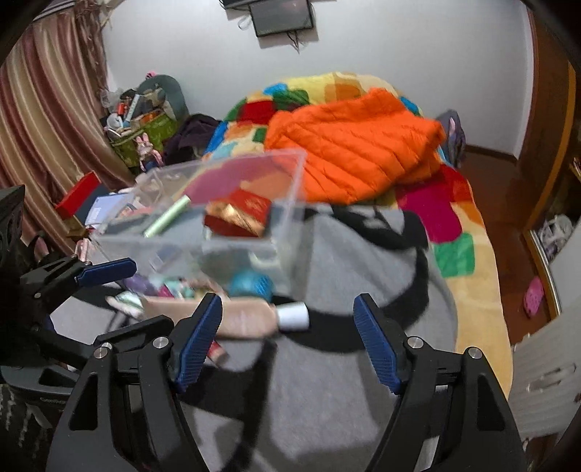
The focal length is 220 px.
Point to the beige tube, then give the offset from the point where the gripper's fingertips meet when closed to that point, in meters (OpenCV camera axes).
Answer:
(247, 320), offset (-0.031, 0.026, 0.039)

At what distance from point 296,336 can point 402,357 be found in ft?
0.402

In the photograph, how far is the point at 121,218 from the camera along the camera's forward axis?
0.839ft

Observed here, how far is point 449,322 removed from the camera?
0.500 feet

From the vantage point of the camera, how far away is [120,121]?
53.36 inches

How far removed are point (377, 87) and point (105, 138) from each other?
2064mm

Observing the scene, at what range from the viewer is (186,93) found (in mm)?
1448

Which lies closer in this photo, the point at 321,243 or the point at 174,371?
the point at 174,371

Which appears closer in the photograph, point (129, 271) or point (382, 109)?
point (129, 271)

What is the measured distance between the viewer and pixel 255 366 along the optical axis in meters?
0.160

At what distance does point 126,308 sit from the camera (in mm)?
205

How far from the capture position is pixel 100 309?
0.712 feet

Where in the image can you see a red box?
[78, 196]

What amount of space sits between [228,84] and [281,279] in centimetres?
180.1

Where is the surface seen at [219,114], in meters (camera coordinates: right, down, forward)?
(-0.559, -1.063, 1.609)

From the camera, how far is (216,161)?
0.942 ft

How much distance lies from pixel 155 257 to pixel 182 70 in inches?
75.26

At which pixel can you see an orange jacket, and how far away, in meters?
[352,145], 0.435 meters

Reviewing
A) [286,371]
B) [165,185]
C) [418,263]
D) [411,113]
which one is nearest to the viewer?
[286,371]

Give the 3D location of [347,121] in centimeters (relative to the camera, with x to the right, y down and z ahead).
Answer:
(16.0, -31.0, 51.0)
